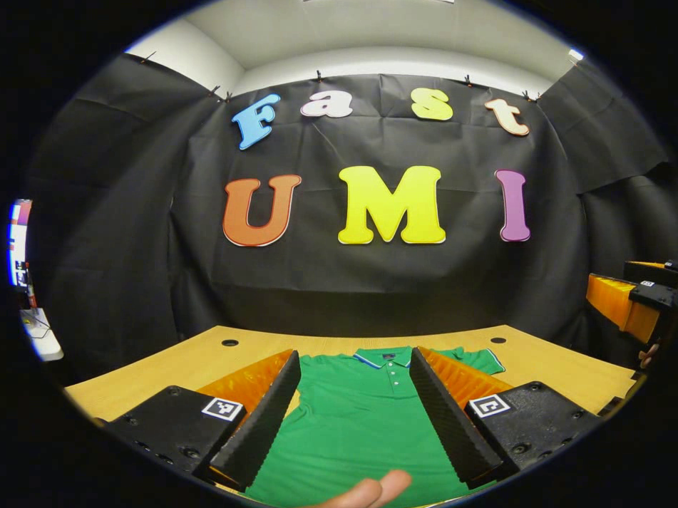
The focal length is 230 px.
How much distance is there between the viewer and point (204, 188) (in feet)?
2.51

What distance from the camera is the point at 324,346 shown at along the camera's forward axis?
0.60 meters

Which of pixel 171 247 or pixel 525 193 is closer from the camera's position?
pixel 525 193

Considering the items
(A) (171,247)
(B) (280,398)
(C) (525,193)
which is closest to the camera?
(B) (280,398)

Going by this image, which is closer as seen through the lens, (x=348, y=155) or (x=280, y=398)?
(x=280, y=398)

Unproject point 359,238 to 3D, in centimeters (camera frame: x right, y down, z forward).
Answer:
(6.3, -5.5, 69.5)

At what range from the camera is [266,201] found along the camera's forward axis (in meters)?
0.77

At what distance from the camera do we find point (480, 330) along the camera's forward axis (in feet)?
2.00

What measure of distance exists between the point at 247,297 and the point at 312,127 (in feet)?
2.55

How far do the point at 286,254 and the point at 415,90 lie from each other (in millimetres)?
1011

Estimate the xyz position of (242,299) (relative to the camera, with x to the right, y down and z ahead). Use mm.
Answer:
(-339, 177, 729)

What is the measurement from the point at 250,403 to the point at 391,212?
2.239 ft

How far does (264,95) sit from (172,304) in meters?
1.17

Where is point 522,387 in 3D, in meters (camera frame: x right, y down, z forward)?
(0.076, 0.064, 0.055)

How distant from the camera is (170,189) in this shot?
0.70 metres

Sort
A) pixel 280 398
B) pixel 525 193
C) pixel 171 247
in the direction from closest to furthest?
pixel 280 398 < pixel 525 193 < pixel 171 247

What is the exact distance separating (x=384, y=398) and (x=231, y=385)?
0.34 meters

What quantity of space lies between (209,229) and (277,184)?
31.6 centimetres

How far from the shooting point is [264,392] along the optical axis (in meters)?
0.09

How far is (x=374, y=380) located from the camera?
390 millimetres

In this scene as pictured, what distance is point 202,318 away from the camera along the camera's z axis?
0.75 meters

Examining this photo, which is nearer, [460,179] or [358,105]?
[460,179]

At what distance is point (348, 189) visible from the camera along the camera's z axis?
72.3 centimetres
